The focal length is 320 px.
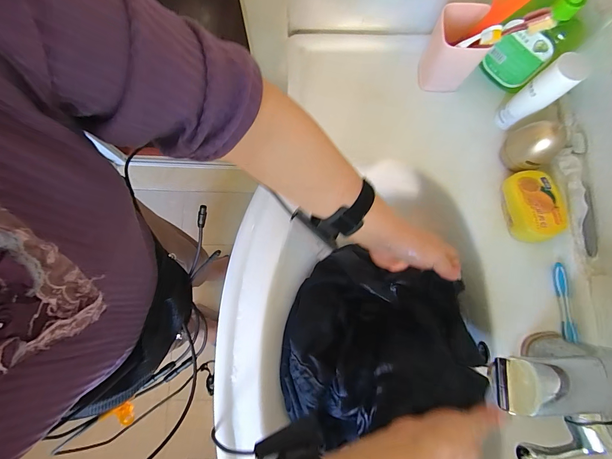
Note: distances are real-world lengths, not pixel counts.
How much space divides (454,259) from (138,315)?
0.414m

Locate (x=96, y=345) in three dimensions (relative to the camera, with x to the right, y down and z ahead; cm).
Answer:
(-19.5, 10.8, 29.3)

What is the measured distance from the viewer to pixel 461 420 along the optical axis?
0.317m

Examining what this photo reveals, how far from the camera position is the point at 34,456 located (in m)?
0.440

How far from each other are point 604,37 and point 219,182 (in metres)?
1.275

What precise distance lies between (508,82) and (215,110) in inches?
18.64

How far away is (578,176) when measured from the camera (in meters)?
0.447

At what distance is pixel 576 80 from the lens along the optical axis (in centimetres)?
39.0

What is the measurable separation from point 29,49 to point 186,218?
53.95 inches

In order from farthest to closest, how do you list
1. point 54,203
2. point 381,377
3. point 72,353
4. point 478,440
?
point 381,377 → point 478,440 → point 72,353 → point 54,203

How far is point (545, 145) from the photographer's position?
0.428 m

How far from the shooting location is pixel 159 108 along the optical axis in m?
0.216

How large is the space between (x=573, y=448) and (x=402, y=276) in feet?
0.819

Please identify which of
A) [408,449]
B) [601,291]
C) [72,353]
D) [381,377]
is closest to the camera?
[72,353]

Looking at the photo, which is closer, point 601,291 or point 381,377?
point 381,377

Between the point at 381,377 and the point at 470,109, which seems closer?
the point at 381,377

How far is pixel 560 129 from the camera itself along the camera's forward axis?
41.2cm

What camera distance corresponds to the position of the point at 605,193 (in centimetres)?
41.7

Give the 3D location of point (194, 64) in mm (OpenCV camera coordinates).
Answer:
(-80, -117, 223)

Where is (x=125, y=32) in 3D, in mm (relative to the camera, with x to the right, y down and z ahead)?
(-105, -114, 182)

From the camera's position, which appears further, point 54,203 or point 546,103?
point 546,103

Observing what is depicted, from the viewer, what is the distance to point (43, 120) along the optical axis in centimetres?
17.9

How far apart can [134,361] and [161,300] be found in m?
0.083
